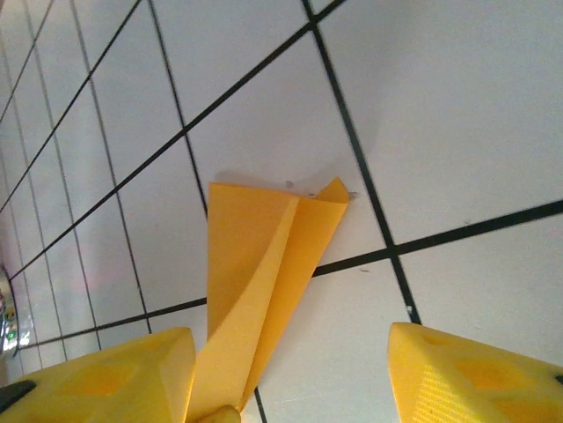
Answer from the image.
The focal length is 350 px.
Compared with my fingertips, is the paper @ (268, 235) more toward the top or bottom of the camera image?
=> Top
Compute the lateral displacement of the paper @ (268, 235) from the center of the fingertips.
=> Left by 0.008 metres
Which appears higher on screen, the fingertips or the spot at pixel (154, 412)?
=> The fingertips
